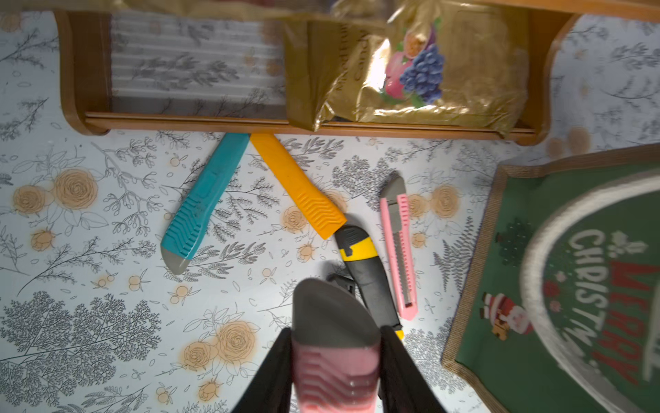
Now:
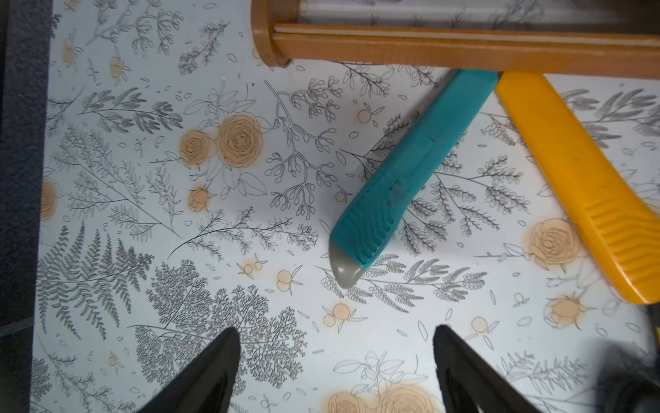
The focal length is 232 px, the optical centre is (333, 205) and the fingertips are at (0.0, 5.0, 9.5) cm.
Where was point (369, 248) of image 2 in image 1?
[187, 245]
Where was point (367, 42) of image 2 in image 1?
[157, 123]
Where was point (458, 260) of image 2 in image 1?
[248, 239]
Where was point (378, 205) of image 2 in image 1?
[188, 217]
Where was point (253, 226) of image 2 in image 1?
[101, 250]
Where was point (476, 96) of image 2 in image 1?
[238, 146]
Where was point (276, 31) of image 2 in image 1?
[87, 116]
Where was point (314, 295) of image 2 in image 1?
[160, 286]
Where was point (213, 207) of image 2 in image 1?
[59, 244]
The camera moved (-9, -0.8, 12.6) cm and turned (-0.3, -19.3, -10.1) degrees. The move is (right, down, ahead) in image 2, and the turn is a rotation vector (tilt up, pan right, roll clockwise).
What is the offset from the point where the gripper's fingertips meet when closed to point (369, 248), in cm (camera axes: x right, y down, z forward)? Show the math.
Match in image 1: (187, 245)
Lens distortion: small
Corrected for the turn = (187, 245) rotated by (0.3, 19.3, 10.1) degrees = (276, 222)
Shift in x = 276 - 369 = -93 px
Pixels from centre = 276 - 333 = -57 px
Depth = (focal length * move right - pixels from centre * move ahead) / shift = (232 * (-9) - (-57) * 12.6) / (-93) = (-2088 - (-718.2)) / (-93) = -1369.8 / (-93) = 14.7 cm
Right of the camera = (x - centre x) * depth / focal length = (369 - 333) * 14.7 / 232 = 2.3 cm
Down from the camera = (y - centre y) * depth / focal length = (248 - 205) * 14.7 / 232 = 2.7 cm
Offset = (right, down, depth) - fingertips = (2.3, 2.7, 14.7) - (0.0, 5.0, 9.5) = (2.3, -2.3, 5.2) cm
Between the fingers? no
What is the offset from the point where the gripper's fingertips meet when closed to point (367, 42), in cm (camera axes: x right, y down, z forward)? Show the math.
Match in image 1: (157, 123)
Lens distortion: small
Corrected for the turn = (157, 123) rotated by (0.3, 19.3, 10.1) degrees = (271, 116)
Shift in x = 271 - 367 = -96 px
Pixels from centre = 271 - 333 = -62 px
Depth = (focal length * move right - pixels from centre * move ahead) / shift = (232 * (-9) - (-62) * 12.6) / (-96) = (-2088 - (-781.2)) / (-96) = -1306.8 / (-96) = 13.6 cm
Right of the camera ≈ 2.0 cm
Down from the camera ≈ -8.9 cm
Offset = (right, down, depth) - fingertips = (2.0, -8.9, 13.6) - (0.0, 5.0, 9.5) = (2.0, -13.9, 4.1) cm
Between the fingers? no
